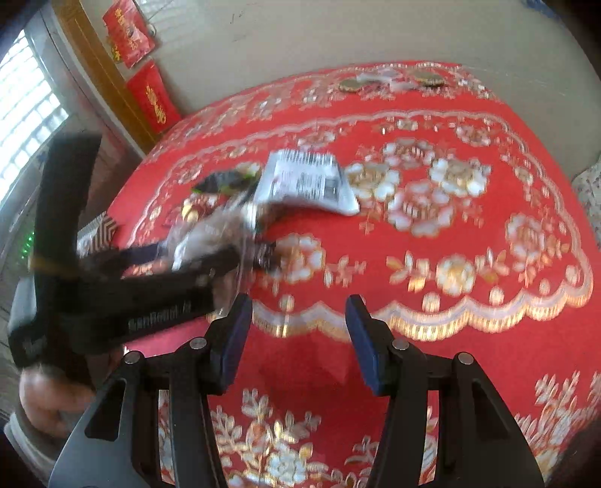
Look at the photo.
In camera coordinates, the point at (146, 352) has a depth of 173 millimetres.
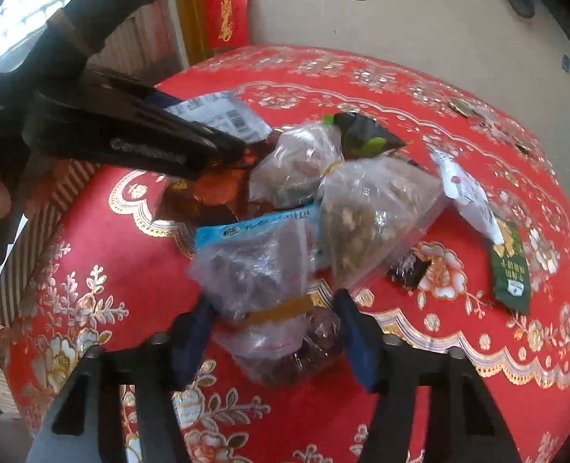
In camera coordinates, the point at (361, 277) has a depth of 111 millimetres.
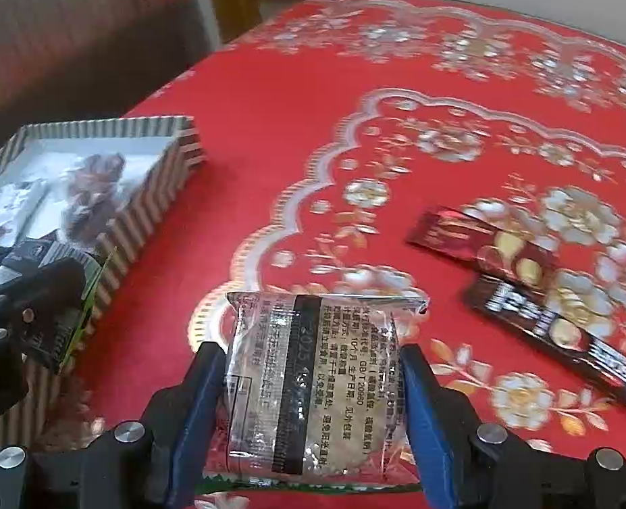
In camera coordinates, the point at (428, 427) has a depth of 83 millimetres.
